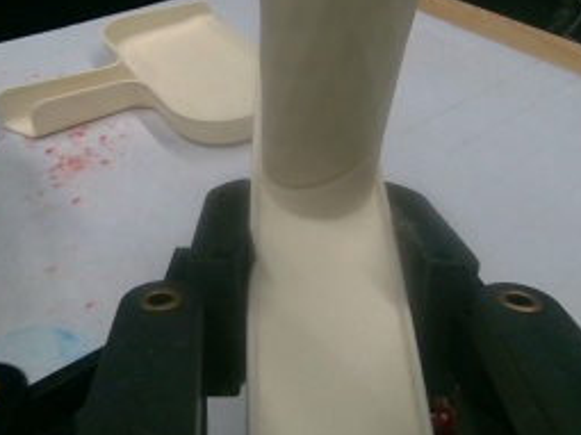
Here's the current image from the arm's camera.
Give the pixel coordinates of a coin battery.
I'd need a view that shows the coin battery, and this one doesn't.
What's the depth to pixel <85, 201>? In meters, please.
Pixel <85, 201> lies at roughly 0.250 m from the camera.
What's the distance from my viewpoint to pixel <74, 222>? In meters, please.
The camera is separated from pixel <74, 222> by 0.239 m.
